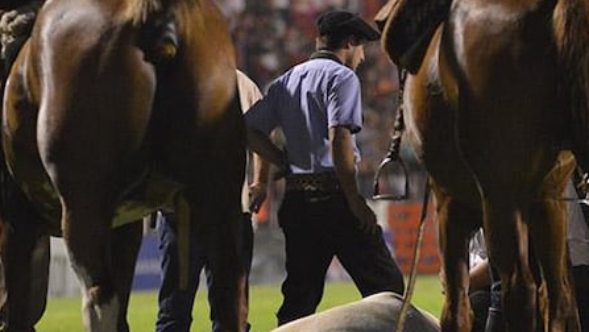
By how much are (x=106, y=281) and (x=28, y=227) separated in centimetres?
161

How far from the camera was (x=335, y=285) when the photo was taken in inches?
2114

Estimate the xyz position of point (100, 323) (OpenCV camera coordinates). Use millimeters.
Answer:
(-738, 600, 13367)

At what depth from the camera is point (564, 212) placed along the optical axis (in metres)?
15.8

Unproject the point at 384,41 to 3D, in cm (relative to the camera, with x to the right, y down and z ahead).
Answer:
(39, -54, 1528)

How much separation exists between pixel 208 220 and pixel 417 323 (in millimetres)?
3932

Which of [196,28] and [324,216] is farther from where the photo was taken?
[324,216]

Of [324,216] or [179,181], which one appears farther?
[324,216]

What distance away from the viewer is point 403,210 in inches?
2280

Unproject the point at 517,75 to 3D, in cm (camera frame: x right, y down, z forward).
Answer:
(89, -36, 1392)

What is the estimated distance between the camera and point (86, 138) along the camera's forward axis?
43.6 ft

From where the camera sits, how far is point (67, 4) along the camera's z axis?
13802 mm

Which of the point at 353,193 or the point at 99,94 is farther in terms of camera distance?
the point at 353,193

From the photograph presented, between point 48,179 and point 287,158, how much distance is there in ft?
25.0

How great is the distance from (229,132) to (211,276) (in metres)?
0.73

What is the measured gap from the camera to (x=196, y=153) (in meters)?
13.6

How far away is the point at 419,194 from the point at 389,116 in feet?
19.5

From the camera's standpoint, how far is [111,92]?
43.8 ft

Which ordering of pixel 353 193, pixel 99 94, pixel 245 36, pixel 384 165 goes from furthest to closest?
pixel 245 36
pixel 353 193
pixel 384 165
pixel 99 94

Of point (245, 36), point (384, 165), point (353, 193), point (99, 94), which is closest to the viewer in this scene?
point (99, 94)

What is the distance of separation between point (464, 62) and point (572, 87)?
68 cm

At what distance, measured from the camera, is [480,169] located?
46.3ft

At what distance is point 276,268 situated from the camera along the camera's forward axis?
5495 cm
